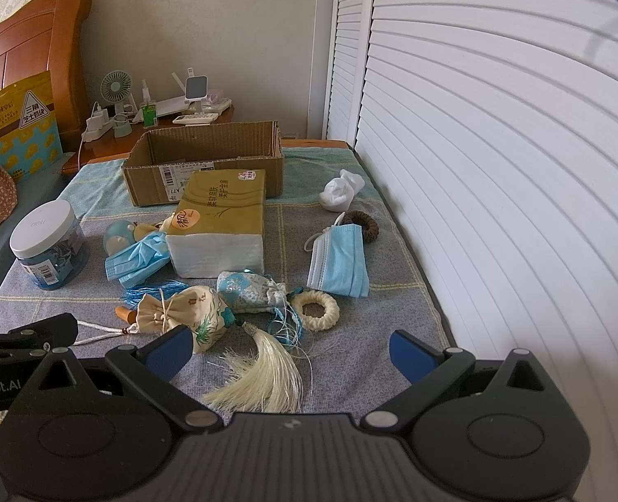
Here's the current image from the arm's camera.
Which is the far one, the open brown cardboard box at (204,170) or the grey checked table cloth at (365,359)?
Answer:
The open brown cardboard box
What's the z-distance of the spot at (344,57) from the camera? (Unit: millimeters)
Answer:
741 millimeters
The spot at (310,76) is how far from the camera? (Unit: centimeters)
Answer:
95.8 centimeters
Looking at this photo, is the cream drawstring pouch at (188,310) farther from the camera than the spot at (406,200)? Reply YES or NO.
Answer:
NO
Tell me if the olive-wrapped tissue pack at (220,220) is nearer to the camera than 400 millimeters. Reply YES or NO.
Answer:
YES
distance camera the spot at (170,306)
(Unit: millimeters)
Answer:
246 millimeters
